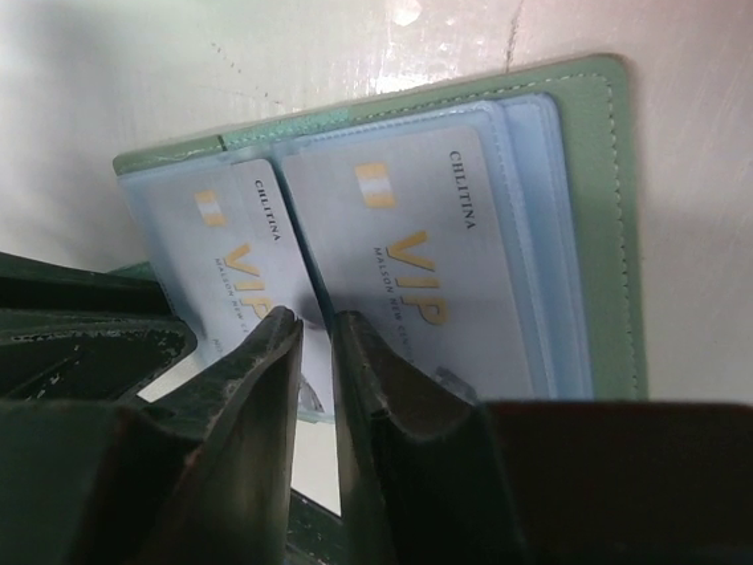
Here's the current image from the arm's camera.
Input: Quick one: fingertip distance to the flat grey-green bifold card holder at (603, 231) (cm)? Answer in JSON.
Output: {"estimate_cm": 7.7}
